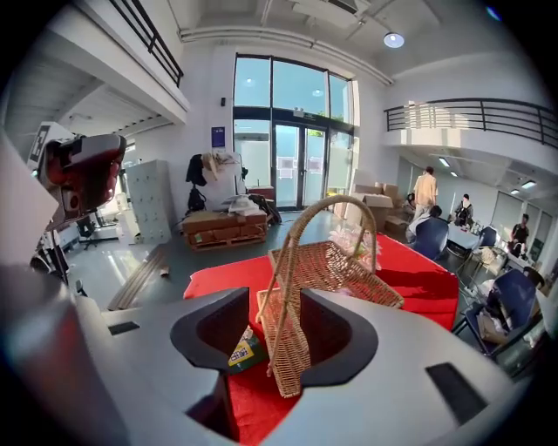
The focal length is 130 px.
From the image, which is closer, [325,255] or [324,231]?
[325,255]

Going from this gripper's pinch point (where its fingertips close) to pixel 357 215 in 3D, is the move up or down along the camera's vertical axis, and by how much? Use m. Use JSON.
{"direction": "up", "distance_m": 0.250}

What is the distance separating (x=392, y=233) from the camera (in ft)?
7.690

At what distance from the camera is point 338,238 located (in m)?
0.433

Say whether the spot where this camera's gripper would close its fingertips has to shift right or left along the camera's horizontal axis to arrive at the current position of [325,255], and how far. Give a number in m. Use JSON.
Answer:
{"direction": "right", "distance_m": 0.113}

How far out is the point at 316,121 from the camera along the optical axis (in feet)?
9.233

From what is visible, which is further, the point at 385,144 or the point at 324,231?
the point at 385,144

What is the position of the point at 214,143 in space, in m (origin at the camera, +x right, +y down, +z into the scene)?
(-1.320, -1.722, 2.369)

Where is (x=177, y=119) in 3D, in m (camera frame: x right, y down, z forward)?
(-1.920, -2.038, 1.780)

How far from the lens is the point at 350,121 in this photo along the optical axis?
3054 millimetres

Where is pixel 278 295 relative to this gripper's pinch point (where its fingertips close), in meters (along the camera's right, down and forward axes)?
(0.012, 0.146, 0.240)

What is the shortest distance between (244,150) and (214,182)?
3.462 feet

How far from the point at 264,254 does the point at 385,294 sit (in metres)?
1.751

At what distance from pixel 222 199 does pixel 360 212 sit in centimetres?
293.8

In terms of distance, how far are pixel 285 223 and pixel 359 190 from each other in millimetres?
1906

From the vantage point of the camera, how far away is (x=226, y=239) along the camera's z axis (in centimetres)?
194.2

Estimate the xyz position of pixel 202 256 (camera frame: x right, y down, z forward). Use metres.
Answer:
(-1.091, 0.463, 1.773)

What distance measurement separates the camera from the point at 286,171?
10.645 ft

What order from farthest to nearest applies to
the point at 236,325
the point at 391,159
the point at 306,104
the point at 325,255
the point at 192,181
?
the point at 391,159, the point at 306,104, the point at 192,181, the point at 325,255, the point at 236,325

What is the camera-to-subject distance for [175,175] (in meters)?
2.396

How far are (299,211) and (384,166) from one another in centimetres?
329.1

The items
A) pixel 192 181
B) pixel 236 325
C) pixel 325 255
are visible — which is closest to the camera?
pixel 236 325

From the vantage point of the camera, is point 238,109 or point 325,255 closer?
point 325,255

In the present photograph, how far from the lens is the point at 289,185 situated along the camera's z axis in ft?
11.207

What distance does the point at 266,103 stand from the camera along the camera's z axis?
2.445 meters

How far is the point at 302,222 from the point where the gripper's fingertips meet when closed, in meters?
0.075

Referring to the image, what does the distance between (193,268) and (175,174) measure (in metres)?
2.209
